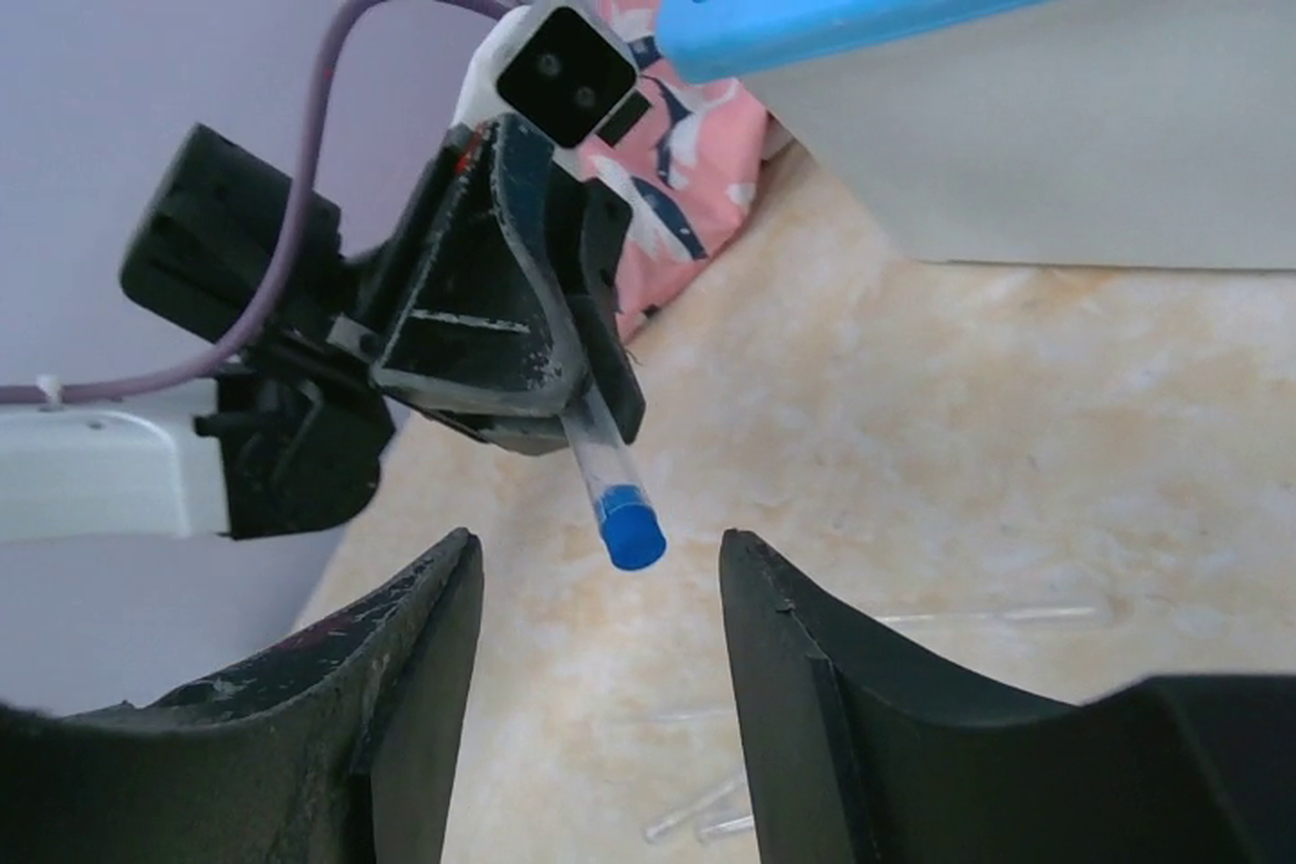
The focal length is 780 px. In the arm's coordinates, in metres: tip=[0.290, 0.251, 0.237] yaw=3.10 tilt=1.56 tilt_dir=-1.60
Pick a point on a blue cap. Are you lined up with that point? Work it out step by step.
Blue cap: pixel (629, 521)
Going straight down, the gripper lands at: (1002, 792)
Error right in the image: about -0.005 m
Error up in the image: about 0.013 m
Image right, in the arm's axes = (cos(yaw), sin(yaw)) = (cos(3.10), sin(3.10)) = (-0.999, 0.042)
Image up, in the arm's axes = (-sin(yaw), cos(yaw)) = (-0.042, -0.999)
Move = error right * image right + error up * image up = -0.005 * (-0.999, 0.042) + 0.013 * (-0.042, -0.999) = (0.004, -0.013) m
Goal = tip + move = (0.290, 0.251) + (0.004, -0.013) = (0.294, 0.238) m
Length of the move = sqrt(0.004^2 + (-0.013)^2) = 0.014 m
Lined up (within 0.02 m)? 0.014 < 0.02, so yes
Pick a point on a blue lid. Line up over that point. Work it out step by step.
Blue lid: pixel (724, 36)
Going straight down, the gripper lands at: (1002, 792)
Error right in the image: about 0.031 m (measured in the arm's xy plane; from this camera angle, the point appears left of the landing spot)
Error up in the image: about 0.223 m
Image right, in the arm's axes = (cos(yaw), sin(yaw)) = (cos(3.10), sin(3.10)) = (-0.999, 0.042)
Image up, in the arm's axes = (-sin(yaw), cos(yaw)) = (-0.042, -0.999)
Move = error right * image right + error up * image up = 0.031 * (-0.999, 0.042) + 0.223 * (-0.042, -0.999) = (-0.040, -0.221) m
Goal = tip + move = (0.290, 0.251) + (-0.040, -0.221) = (0.250, 0.030) m
Length of the move = sqrt((-0.040)^2 + (-0.221)^2) = 0.225 m
Lined up to begin with (within 0.02 m)? 0.225 >= 0.02, so no
